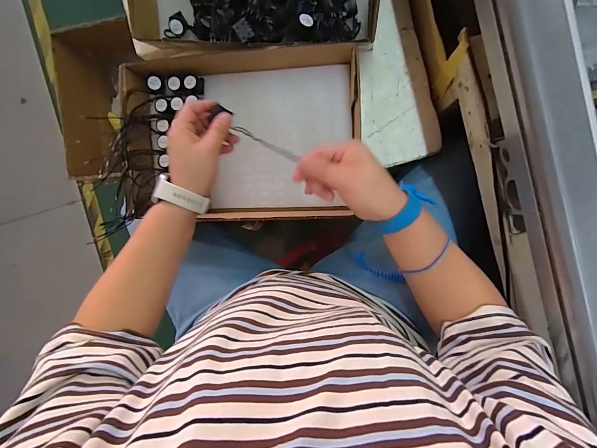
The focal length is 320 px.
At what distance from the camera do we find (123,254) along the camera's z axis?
36.1 centimetres

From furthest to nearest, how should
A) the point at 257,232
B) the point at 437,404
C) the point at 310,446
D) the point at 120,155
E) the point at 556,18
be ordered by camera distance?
the point at 257,232 > the point at 120,155 > the point at 556,18 > the point at 437,404 > the point at 310,446

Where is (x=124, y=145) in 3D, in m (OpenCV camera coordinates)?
(-0.272, -0.122, 0.503)

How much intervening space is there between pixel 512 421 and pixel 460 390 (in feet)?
0.12

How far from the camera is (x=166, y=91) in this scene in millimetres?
533

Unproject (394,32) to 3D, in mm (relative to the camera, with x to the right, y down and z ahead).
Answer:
(148, -295, 498)

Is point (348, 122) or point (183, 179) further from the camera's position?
point (348, 122)

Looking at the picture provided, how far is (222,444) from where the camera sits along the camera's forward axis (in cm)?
19.6

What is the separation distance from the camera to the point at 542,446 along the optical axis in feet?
0.66

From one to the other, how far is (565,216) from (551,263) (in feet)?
0.16

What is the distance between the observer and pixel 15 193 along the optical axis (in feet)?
4.01

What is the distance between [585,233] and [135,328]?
44.5cm

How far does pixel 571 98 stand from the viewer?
26.6 centimetres

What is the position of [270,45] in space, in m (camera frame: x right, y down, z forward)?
(-0.041, -0.258, 0.467)

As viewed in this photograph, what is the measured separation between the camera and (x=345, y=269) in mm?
488

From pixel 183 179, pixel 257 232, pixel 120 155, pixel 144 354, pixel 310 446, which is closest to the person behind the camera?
pixel 310 446

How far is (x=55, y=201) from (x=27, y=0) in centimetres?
73.0

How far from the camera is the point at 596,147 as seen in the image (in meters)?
0.27

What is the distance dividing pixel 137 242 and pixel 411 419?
1.041 feet

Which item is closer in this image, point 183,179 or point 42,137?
point 183,179

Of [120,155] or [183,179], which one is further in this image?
[120,155]

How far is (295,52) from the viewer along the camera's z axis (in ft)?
1.53

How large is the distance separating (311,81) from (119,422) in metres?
0.48
